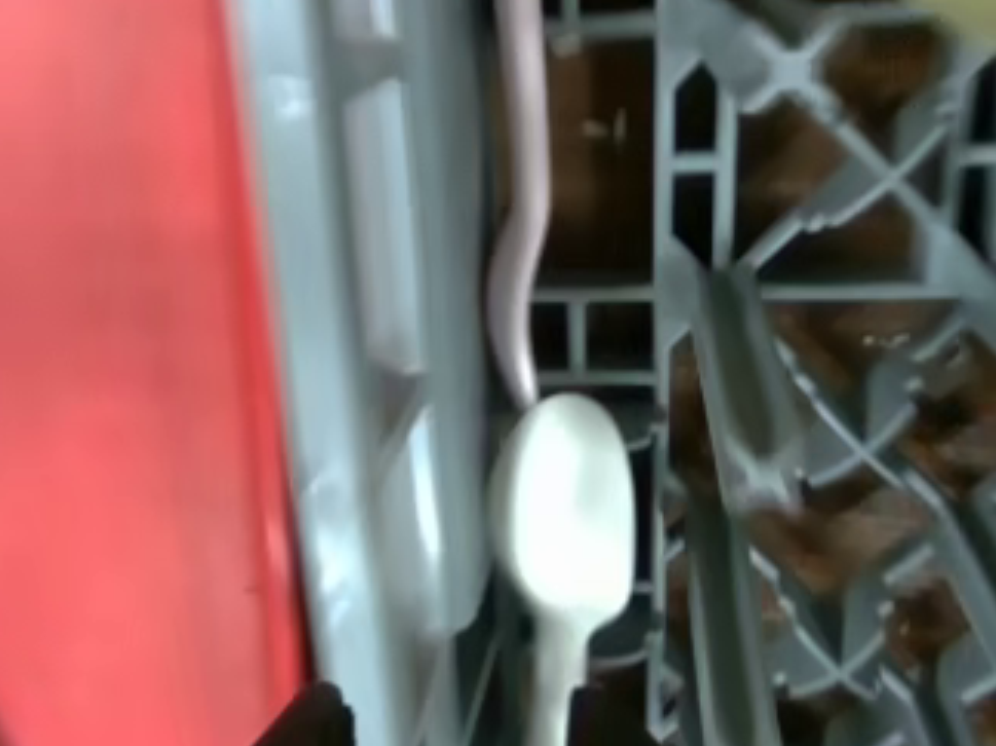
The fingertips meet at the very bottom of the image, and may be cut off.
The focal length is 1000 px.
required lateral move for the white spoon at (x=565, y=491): Right.
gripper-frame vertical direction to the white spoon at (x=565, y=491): Down.
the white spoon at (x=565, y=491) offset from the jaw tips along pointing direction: 86 mm.
